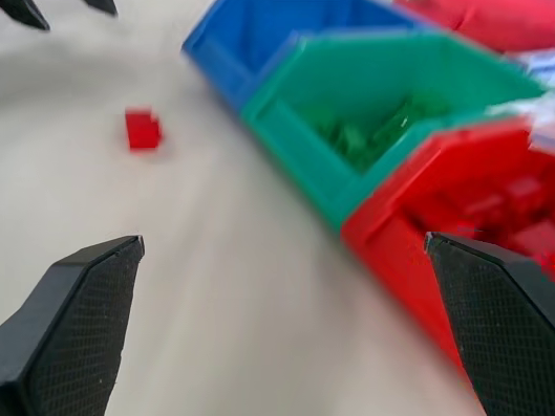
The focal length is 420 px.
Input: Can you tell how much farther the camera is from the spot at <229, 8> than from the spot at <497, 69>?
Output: about 50 mm
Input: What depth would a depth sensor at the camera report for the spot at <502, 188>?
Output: about 228 mm
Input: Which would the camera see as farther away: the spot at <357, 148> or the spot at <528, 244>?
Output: the spot at <357, 148>
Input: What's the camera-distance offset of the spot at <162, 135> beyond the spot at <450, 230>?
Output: about 90 mm
